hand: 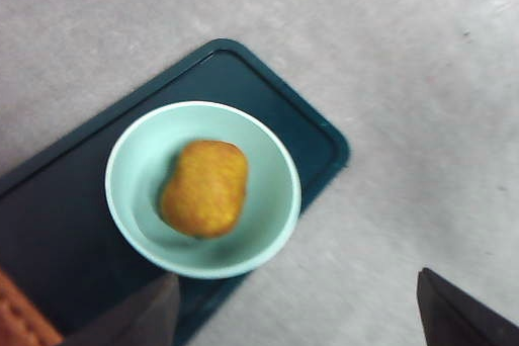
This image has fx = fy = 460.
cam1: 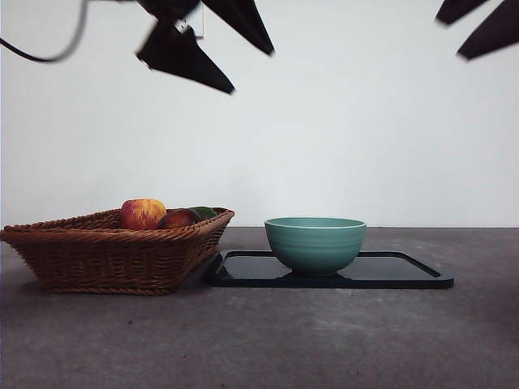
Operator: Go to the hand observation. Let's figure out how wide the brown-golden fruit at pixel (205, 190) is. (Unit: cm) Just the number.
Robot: 5
